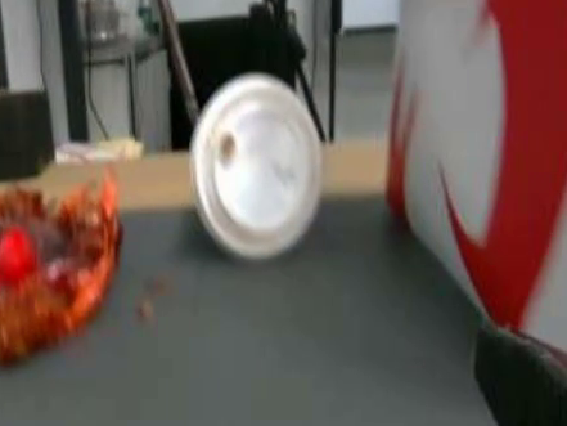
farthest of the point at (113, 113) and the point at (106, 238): The point at (113, 113).
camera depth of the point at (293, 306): 36.8 cm.
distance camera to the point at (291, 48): 205.6 cm.
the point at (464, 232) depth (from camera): 33.9 cm.
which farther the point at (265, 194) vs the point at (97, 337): The point at (265, 194).
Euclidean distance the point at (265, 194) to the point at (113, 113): 146.8 cm.
